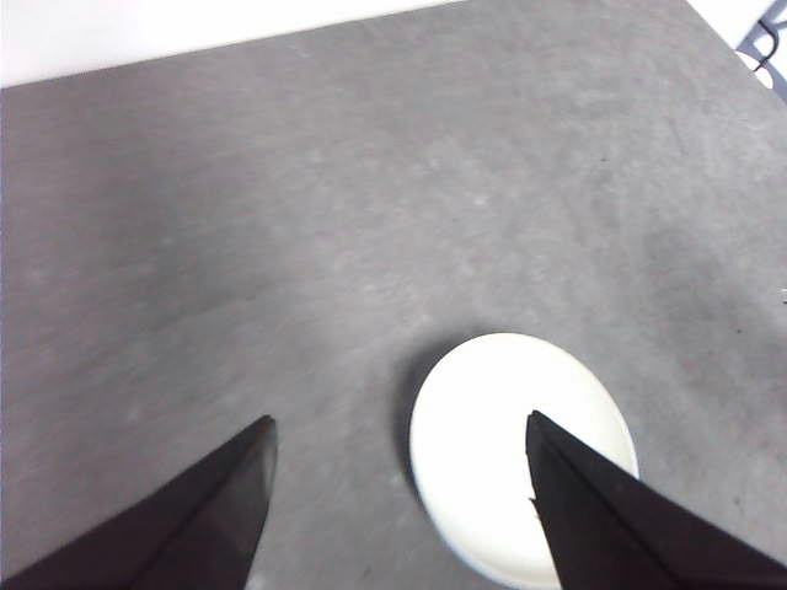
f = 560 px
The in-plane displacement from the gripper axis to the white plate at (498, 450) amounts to 3.2 inches right and 8.6 inches down.
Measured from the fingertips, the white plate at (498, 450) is 14.7 inches away.
